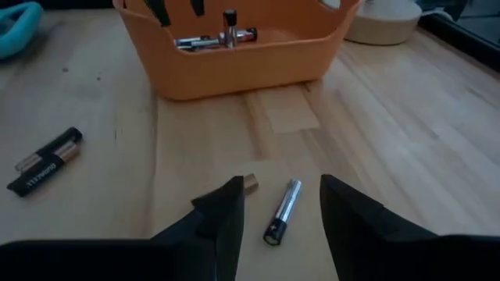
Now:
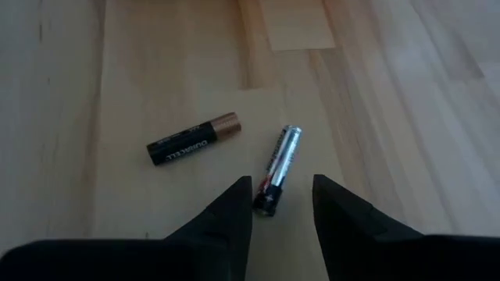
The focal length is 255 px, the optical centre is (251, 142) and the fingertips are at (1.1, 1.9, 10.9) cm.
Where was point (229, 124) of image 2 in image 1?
[251, 182]
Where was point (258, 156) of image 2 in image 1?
[271, 205]
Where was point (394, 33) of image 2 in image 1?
[364, 114]
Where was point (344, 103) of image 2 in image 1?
[334, 164]
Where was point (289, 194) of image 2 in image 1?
[294, 230]
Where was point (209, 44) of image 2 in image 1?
[229, 133]
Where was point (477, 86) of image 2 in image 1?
[437, 144]
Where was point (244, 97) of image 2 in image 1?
[258, 165]
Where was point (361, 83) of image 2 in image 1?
[344, 149]
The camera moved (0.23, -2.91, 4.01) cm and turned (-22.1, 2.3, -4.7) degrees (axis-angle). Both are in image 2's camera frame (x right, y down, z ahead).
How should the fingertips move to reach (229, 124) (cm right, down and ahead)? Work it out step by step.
In image 1: (251, 182)
Lens distortion: small
With the camera's turn undone = (251, 182) rotated by (22.1, -2.3, 4.7) degrees = (241, 82)
Parallax in y = 82 - 124 = -42 px
Pixels from centre = 82 - 142 = -60 px
Depth = (focal length * move down - pixels from centre * move ahead) / parallax = (255 * (-2.91) - (-60) * 4.01) / (-42) = (-742.05 - (-240.6)) / (-42) = -501.45 / (-42) = 11.9 cm
Right of the camera = (x - centre x) * depth / focal length = (229 - 251) * 11.9 / 255 = -1.0 cm
Down from the camera = (y - centre y) * depth / focal length = (124 - 142) * 11.9 / 255 = -0.8 cm
From the fingertips = (right, down, depth) - fingertips = (-1.0, -0.8, 11.9) - (1.1, 1.9, 10.9) = (-2.1, -2.7, 1.0) cm
Is that point where the fingertips would close? no
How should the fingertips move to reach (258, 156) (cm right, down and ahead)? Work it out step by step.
In image 1: (271, 205)
Lens distortion: small
With the camera's turn undone = (271, 205) rotated by (22.1, -2.3, 4.7) degrees = (259, 106)
Parallax in y = 106 - 156 = -50 px
Pixels from centre = 106 - 142 = -36 px
Depth = (focal length * move down - pixels from centre * move ahead) / parallax = (255 * (-2.91) - (-36) * 4.01) / (-50) = (-742.05 - (-144.36)) / (-50) = -597.69 / (-50) = 12.0 cm
Right of the camera = (x - centre x) * depth / focal length = (258 - 251) * 12.0 / 255 = 0.3 cm
Down from the camera = (y - centre y) * depth / focal length = (156 - 142) * 12.0 / 255 = 0.7 cm
From the fingertips = (right, down, depth) - fingertips = (0.3, 0.7, 12.0) - (1.1, 1.9, 10.9) = (-0.8, -1.2, 1.1) cm
Is that point where the fingertips would close? maybe
